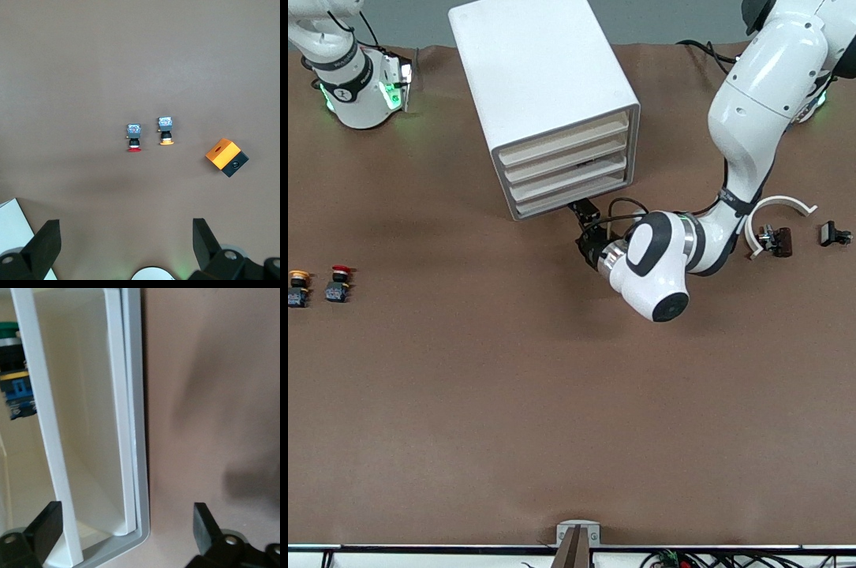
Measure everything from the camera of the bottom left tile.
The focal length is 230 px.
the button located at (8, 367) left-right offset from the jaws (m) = 0.099 to the left
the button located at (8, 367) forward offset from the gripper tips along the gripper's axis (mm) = 31
